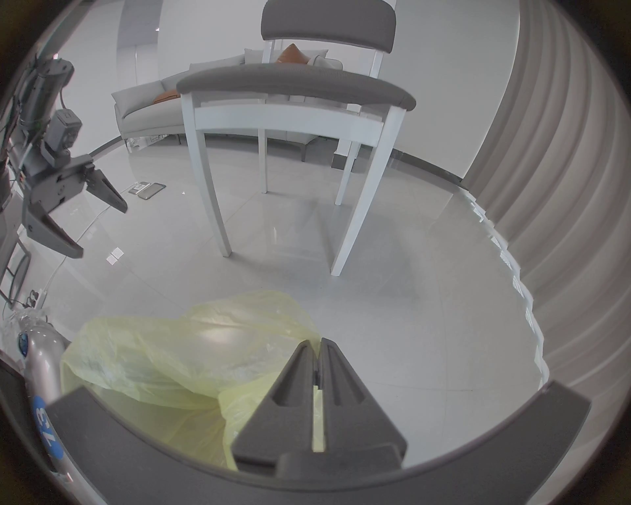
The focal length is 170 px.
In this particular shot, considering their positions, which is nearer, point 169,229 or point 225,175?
point 169,229

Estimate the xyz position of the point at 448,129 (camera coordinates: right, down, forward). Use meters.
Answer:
(1.202, -1.118, 1.067)

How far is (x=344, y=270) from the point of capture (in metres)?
0.51

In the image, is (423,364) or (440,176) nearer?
(423,364)

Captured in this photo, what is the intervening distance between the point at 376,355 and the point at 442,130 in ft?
6.03

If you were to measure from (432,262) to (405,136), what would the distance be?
1355mm

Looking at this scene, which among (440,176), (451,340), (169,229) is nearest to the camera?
(451,340)

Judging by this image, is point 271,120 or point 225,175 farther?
point 225,175

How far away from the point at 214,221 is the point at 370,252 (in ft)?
1.60

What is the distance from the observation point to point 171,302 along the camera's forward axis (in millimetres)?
359

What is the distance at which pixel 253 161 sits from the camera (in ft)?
3.12

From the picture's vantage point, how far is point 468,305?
47.6 cm

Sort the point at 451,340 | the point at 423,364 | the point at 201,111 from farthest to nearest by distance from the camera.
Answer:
1. the point at 451,340
2. the point at 423,364
3. the point at 201,111

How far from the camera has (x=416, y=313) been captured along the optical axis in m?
0.44

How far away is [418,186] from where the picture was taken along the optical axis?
1078 mm

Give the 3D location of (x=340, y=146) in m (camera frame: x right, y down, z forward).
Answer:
(0.153, -0.643, 0.918)

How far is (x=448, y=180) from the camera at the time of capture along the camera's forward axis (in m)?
1.39

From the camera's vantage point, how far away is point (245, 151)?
1067mm

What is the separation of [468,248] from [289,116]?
98.5 centimetres

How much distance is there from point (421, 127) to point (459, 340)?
1676 mm

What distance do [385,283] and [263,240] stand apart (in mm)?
413

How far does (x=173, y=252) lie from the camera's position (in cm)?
46.0

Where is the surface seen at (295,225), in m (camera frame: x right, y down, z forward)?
(-0.072, -0.103, 0.615)
